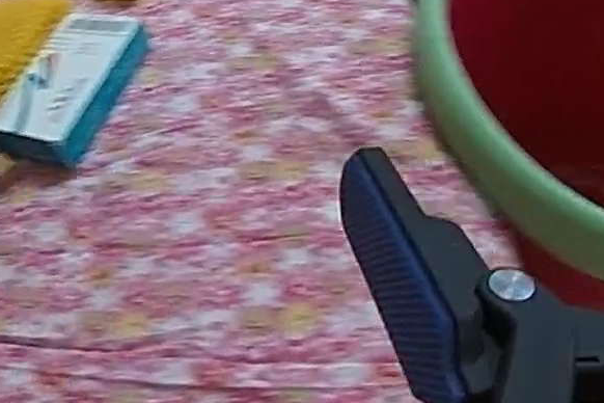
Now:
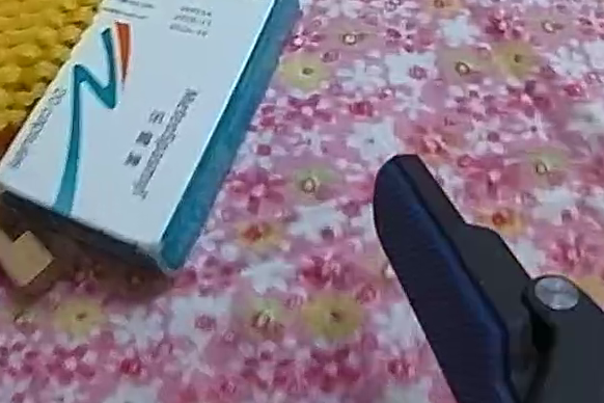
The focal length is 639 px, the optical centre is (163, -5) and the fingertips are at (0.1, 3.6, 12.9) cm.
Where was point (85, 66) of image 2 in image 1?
[33, 73]
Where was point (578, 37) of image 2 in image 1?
[311, 46]
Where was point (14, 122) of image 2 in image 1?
out of view
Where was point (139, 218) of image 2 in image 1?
[53, 131]
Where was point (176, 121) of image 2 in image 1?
[75, 91]
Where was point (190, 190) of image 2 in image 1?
[81, 121]
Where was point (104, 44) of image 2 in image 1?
[44, 63]
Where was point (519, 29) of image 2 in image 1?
[275, 45]
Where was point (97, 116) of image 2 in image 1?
[37, 93]
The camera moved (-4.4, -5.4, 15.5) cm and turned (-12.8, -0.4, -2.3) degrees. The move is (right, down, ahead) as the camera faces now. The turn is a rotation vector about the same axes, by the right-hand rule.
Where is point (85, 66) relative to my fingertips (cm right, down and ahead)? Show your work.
In image 1: (33, 73)
Lens distortion: small
Without the rotation = (33, 73) rotated by (12.8, 0.4, 2.3) degrees = (38, -76)
Shift in y = -76 - 66 = -142 px
Pixels from centre = -76 - (-5) = -71 px
Depth = (focal length * move down - pixels from centre * move ahead) / shift = (639 * (-5.4) - (-71) * 15.5) / (-142) = (-3450.6 - (-1100.5)) / (-142) = -2350.1 / (-142) = 16.6 cm
Right of the camera = (x - centre x) * depth / focal length = (85 - 163) * 16.6 / 639 = -2.0 cm
Down from the camera = (y - centre y) * depth / focal length = (66 - (-5)) * 16.6 / 639 = 1.8 cm
Offset = (right, down, depth) - fingertips = (-2.0, 1.8, 16.6) - (0.1, 3.6, 12.9) = (-2.1, -1.8, 3.7) cm
Between the fingers? no
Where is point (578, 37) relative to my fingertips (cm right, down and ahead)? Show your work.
In image 1: (311, 46)
Lens distortion: too large to triangulate
Depth ≈ 15.7 cm
Right of the camera ≈ 12.1 cm
Down from the camera ≈ 1.2 cm
Offset = (right, down, depth) - fingertips = (12.1, 1.2, 15.7) - (0.1, 3.6, 12.9) = (12.0, -2.4, 2.8) cm
Between the fingers? no
